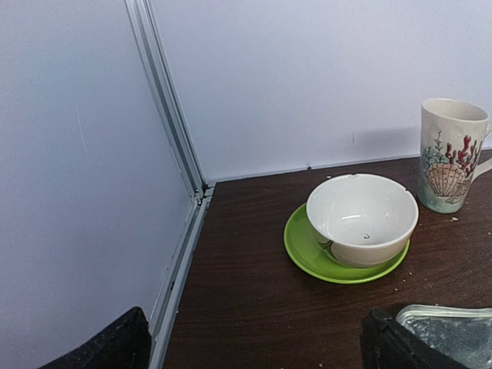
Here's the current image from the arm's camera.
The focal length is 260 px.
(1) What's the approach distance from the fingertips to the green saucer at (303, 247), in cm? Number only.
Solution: 17.5
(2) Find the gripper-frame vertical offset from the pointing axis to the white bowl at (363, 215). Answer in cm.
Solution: 5.9 down
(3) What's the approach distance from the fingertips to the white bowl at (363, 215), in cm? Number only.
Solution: 19.1
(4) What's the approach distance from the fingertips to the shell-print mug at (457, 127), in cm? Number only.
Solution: 16.9
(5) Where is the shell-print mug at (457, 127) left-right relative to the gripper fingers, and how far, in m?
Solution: 0.225 right
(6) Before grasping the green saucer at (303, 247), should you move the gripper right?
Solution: yes
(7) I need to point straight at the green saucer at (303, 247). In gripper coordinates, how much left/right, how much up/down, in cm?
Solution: 5.6 right, then 9.2 down
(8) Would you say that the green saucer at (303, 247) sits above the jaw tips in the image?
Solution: yes
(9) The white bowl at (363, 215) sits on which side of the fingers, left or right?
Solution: right
